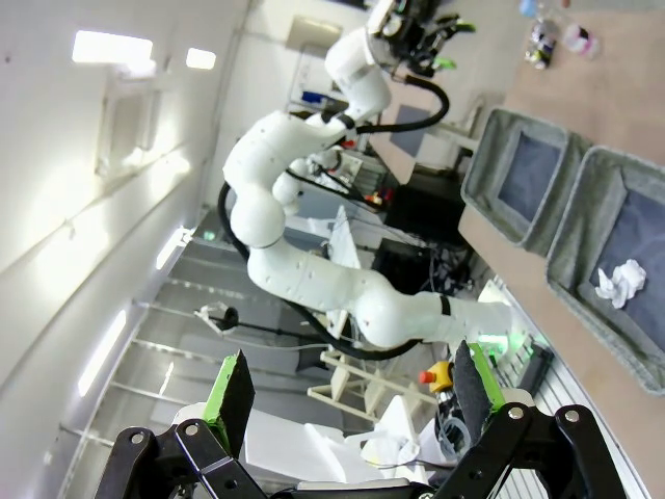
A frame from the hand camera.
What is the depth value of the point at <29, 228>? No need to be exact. 161 centimetres.
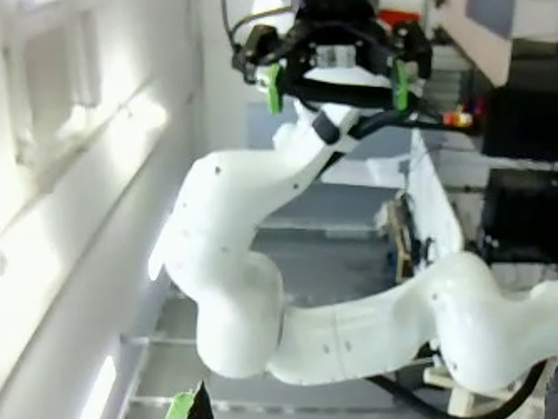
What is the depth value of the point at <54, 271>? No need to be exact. 300 centimetres.
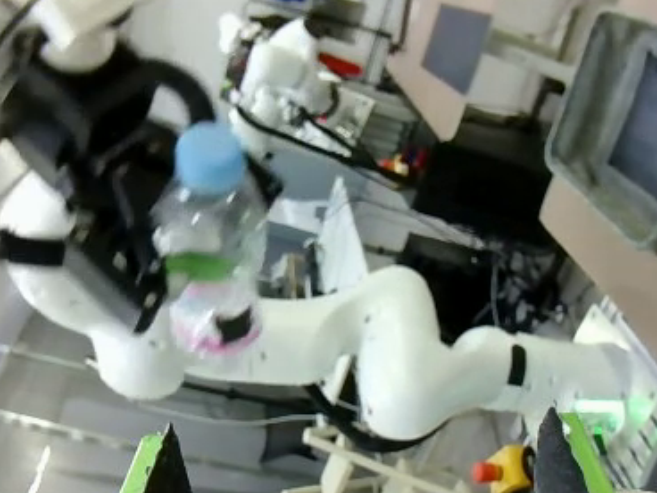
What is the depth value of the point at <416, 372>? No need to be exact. 77 centimetres.
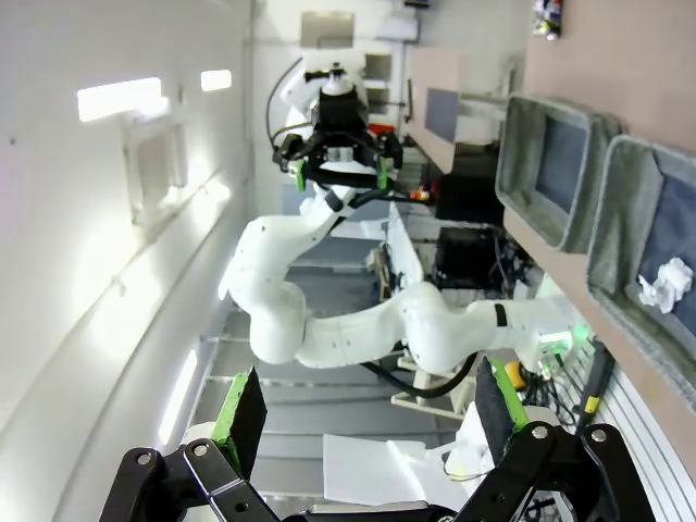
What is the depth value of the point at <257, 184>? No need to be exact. 626 centimetres.
